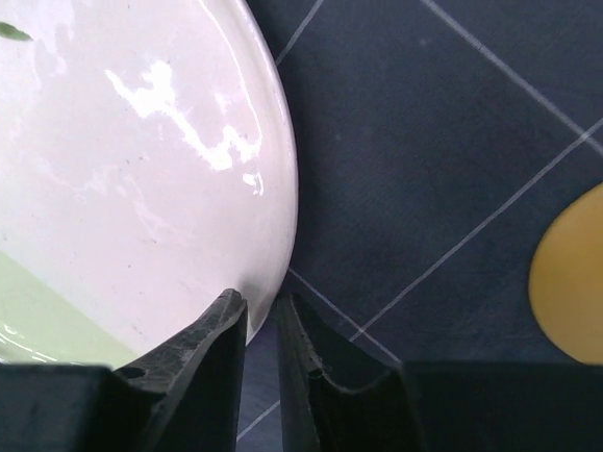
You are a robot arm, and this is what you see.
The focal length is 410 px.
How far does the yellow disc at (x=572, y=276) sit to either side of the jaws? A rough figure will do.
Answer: Right by 10 cm
